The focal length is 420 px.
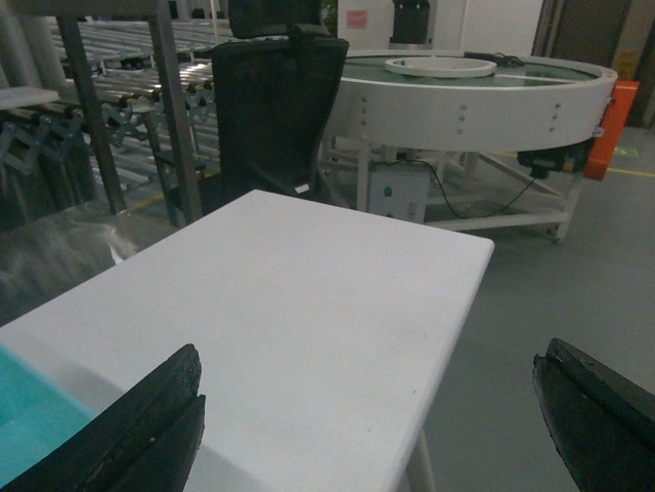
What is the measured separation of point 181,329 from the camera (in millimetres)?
492

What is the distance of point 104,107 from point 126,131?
0.421 ft

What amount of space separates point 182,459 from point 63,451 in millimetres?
30

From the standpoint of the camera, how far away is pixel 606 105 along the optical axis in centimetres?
182.7

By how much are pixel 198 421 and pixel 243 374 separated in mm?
346

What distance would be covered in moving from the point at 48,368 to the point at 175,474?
1.455ft

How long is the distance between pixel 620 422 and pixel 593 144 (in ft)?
7.125

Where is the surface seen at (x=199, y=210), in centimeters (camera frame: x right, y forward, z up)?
(-39.5, 117.3, 12.9)

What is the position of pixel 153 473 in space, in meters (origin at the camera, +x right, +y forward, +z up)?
(-0.036, 0.079, -0.042)

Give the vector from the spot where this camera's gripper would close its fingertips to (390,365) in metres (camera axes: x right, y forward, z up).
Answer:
(0.046, 0.340, -0.094)

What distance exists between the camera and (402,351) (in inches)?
18.07

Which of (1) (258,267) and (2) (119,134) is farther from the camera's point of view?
(2) (119,134)

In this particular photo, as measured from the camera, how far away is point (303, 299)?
21.42 inches

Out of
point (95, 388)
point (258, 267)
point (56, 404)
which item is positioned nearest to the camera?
point (56, 404)

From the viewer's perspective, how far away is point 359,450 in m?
0.353

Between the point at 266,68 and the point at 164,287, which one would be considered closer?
the point at 164,287

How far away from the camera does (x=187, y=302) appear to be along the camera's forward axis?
1.764ft

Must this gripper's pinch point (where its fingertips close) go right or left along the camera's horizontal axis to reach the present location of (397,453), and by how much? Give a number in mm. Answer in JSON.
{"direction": "right", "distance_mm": 41}

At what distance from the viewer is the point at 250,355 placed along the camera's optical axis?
0.454 m

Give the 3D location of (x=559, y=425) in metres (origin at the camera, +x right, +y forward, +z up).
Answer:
(0.051, 0.095, -0.039)

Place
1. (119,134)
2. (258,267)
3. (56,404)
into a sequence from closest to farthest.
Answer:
(56,404) → (258,267) → (119,134)

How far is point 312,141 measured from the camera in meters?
1.398

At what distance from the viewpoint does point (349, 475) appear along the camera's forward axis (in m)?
0.333

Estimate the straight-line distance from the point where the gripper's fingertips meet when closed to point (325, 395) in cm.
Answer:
32.5

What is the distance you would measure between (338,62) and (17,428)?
1.223 meters

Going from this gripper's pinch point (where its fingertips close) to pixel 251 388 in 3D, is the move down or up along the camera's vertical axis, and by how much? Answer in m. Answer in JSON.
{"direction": "down", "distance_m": 0.110}

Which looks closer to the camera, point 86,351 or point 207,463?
point 207,463
